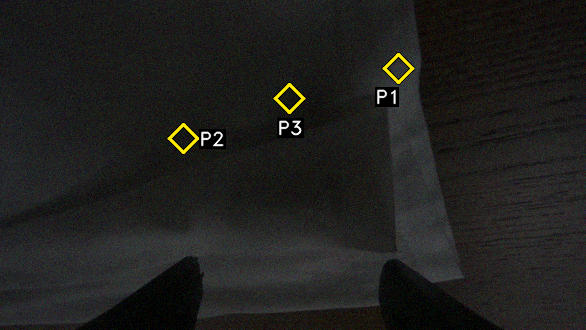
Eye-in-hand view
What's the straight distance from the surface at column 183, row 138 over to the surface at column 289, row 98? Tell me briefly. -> approx 47 millimeters
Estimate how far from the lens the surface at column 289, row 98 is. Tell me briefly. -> Somewhere near 103 millimeters.
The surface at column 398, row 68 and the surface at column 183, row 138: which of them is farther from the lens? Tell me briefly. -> I think the surface at column 183, row 138.
